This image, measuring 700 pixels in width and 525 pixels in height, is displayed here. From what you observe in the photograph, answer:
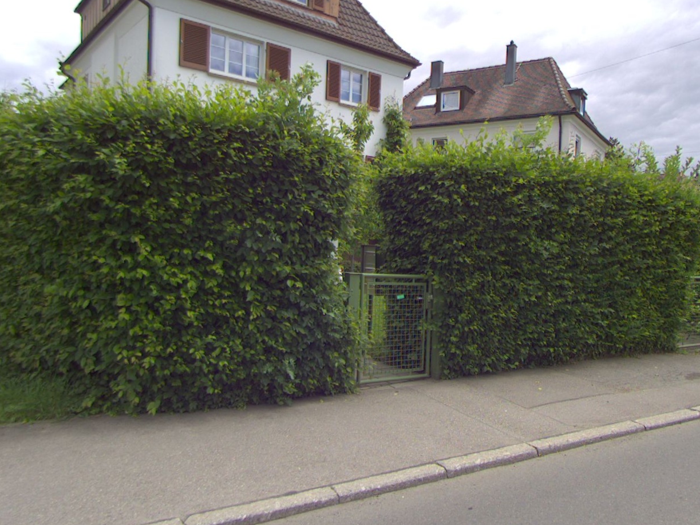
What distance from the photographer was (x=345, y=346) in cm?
575

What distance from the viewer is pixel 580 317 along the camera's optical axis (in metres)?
7.64

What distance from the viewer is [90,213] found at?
4610mm

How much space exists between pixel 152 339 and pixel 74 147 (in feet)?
5.42

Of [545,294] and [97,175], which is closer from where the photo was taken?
[97,175]

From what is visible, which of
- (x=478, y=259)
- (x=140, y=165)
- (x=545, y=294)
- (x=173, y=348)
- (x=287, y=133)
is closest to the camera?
(x=140, y=165)

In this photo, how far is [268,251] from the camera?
5.16 metres

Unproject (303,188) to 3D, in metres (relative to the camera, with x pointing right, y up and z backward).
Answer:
(-0.45, 0.67, -5.35)

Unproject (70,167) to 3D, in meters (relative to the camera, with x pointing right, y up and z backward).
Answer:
(-2.30, 0.75, -4.67)

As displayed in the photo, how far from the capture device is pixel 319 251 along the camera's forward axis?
18.3 ft

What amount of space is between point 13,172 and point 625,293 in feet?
25.3

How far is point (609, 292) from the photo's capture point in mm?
7886

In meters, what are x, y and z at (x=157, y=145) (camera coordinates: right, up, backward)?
(-1.59, 0.93, -4.68)

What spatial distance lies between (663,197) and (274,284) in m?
6.05

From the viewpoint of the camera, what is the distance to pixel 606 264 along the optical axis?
765 cm

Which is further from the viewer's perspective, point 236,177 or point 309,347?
point 309,347

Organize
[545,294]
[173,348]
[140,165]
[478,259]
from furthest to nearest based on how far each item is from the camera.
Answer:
[545,294]
[478,259]
[173,348]
[140,165]

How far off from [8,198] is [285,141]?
254 cm

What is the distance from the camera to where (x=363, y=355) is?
662cm

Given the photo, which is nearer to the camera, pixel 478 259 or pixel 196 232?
pixel 196 232

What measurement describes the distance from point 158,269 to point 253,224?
0.92 meters

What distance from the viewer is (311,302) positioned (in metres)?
5.47

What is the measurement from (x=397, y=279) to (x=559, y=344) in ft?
8.56
